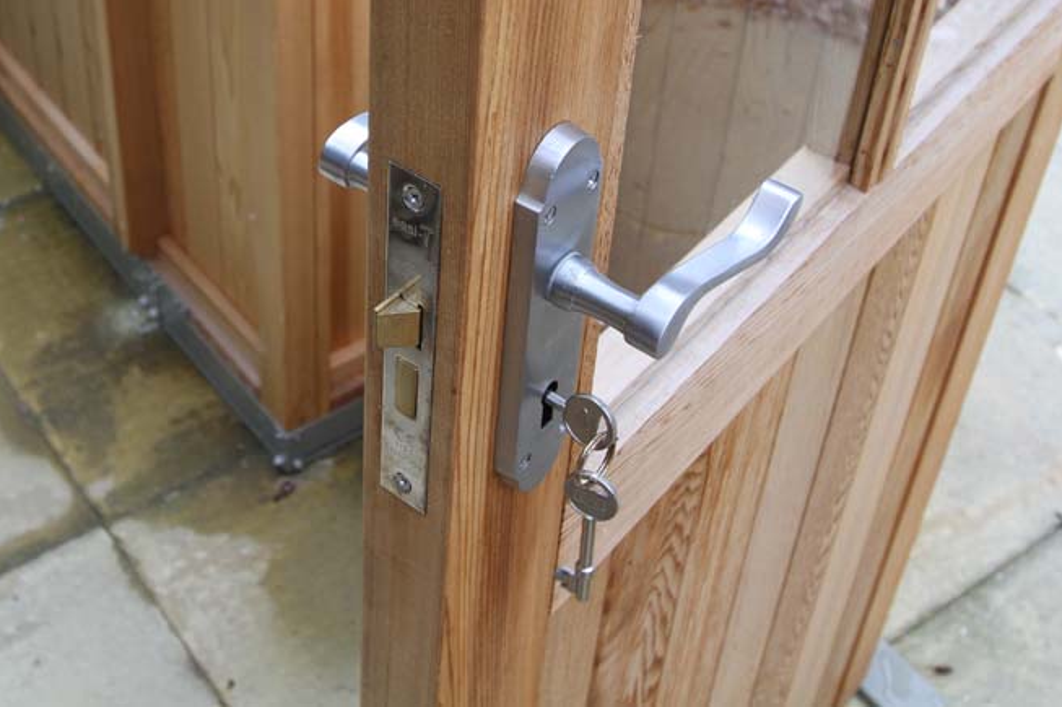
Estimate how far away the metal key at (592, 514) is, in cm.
88.1
